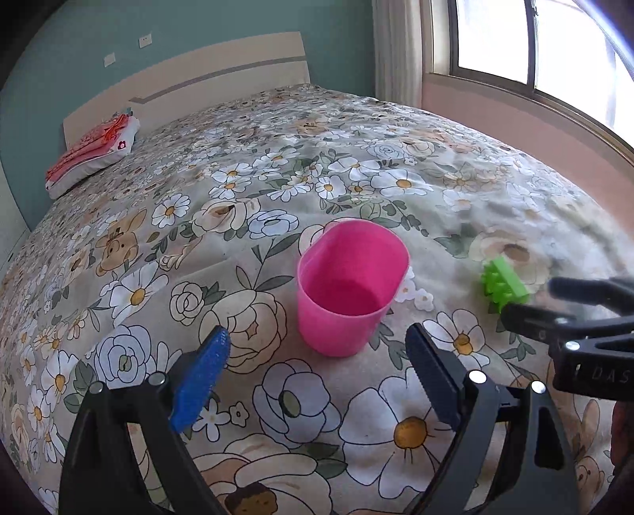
Point to a brick, then give the depth in centimetres.
column 503, row 279, 14 cm
Is a pink plastic cup visible? Yes or no?
yes
Point to the cream headboard.
column 198, row 83
Need depth of the spot at pixel column 172, row 416 from the camera. Report lengths in centimetres. No need to be exact. Answer in a sentence.
The camera depth at the spot at pixel column 172, row 416 is 5 cm.
Compared with the spot at pixel column 265, row 239, is the spot at pixel column 253, row 350 farther from the camera? Yes or no?
no
The spot at pixel column 451, row 332 and the bed located at column 277, row 166: which one is nearer to the camera? Answer in a sentence.
Measured from the camera, the closer of the spot at pixel column 451, row 332 and the bed located at column 277, row 166 is the spot at pixel column 451, row 332.
